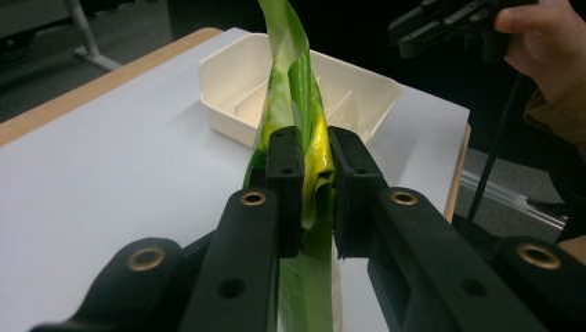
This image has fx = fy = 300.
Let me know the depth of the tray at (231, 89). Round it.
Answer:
Approximately 17 in.
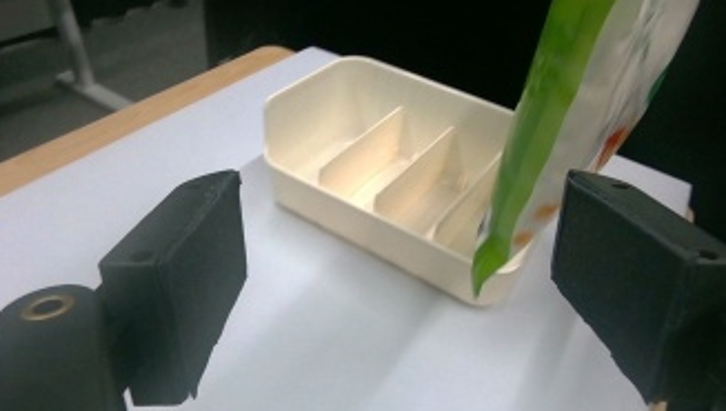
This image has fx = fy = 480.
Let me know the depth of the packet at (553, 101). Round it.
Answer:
Approximately 7 in.
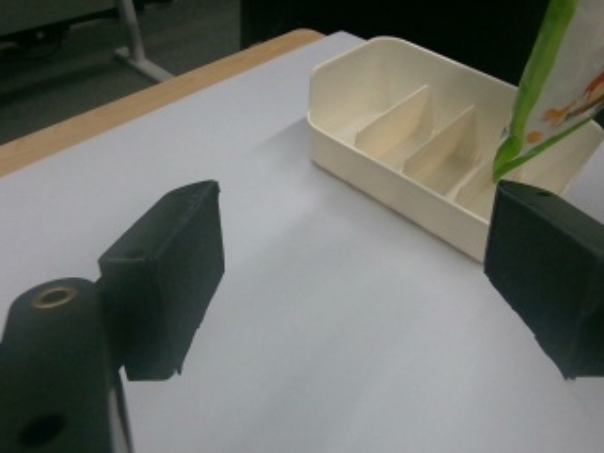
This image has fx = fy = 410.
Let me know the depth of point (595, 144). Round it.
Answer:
Approximately 13 in.
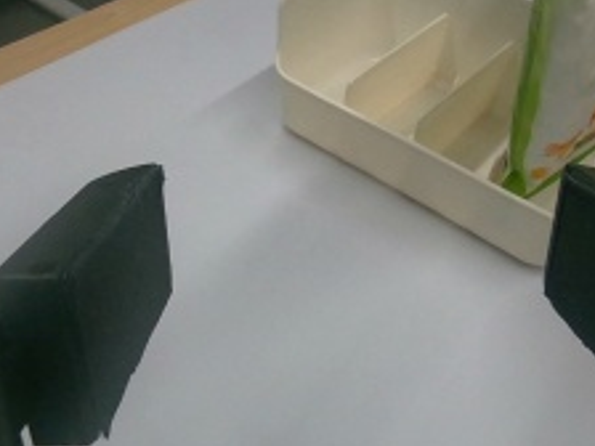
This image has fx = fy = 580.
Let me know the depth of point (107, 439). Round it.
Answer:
Approximately 10 in.
